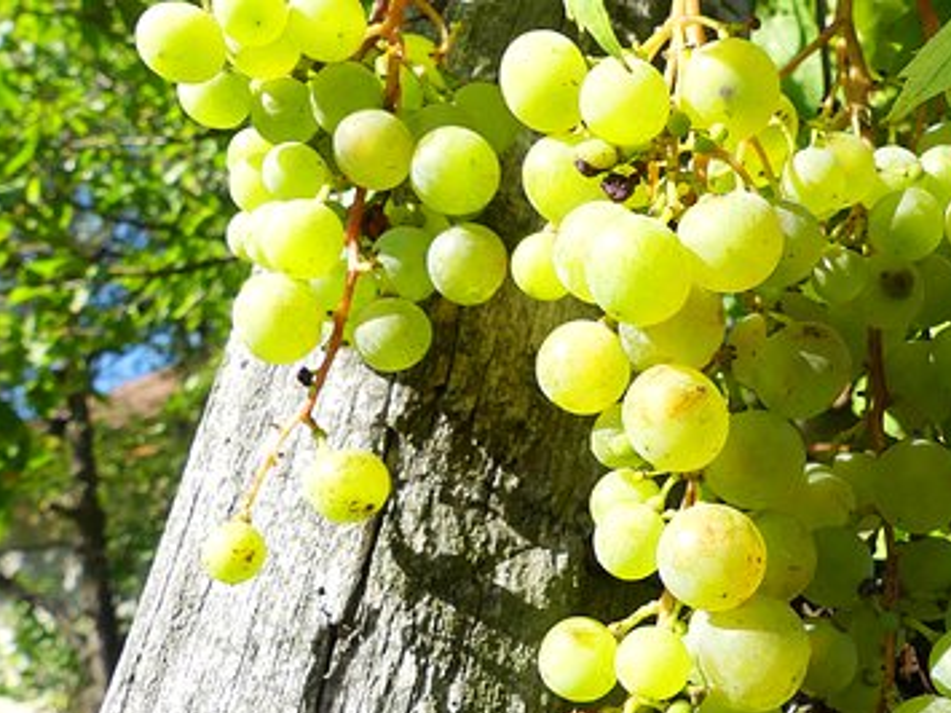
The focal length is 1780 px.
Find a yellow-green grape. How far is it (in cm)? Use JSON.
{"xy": [711, 556], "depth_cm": 25.3}
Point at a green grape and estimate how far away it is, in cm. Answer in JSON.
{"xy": [638, 272], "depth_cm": 25.3}
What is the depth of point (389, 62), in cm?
31.5
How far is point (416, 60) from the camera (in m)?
0.323
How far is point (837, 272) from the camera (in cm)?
31.4
